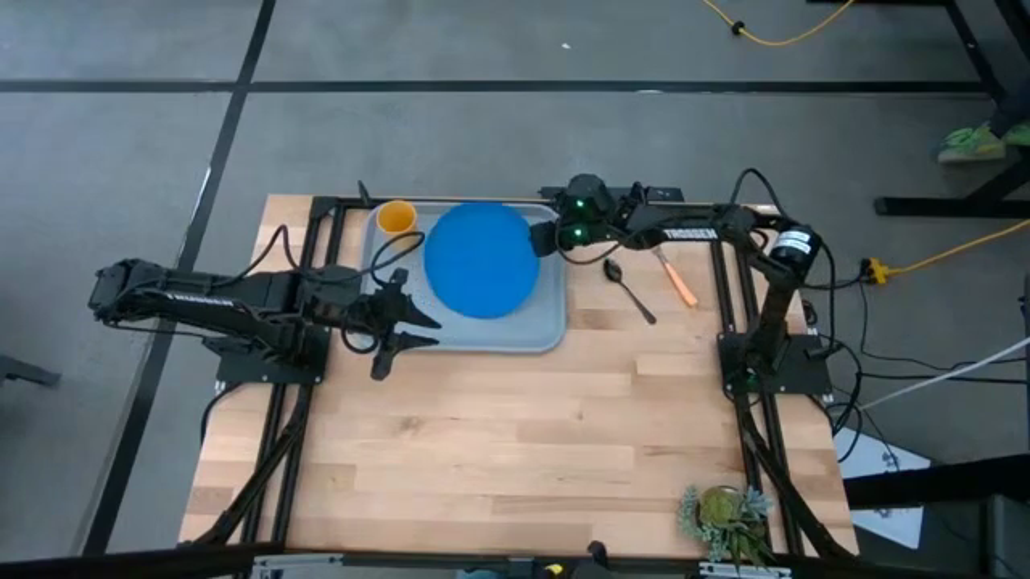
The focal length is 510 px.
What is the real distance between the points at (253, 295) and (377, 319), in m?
0.18
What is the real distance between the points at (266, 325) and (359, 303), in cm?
23.1
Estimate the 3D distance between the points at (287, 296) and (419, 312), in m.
0.20
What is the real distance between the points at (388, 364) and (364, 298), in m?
0.11
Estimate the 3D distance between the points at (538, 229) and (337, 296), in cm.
39.0
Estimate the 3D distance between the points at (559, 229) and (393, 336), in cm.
38.5
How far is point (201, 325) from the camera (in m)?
0.84
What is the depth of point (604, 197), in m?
0.88
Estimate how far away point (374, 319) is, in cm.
76.7
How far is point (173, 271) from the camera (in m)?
0.73
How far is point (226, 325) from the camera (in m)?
0.86
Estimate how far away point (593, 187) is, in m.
0.88
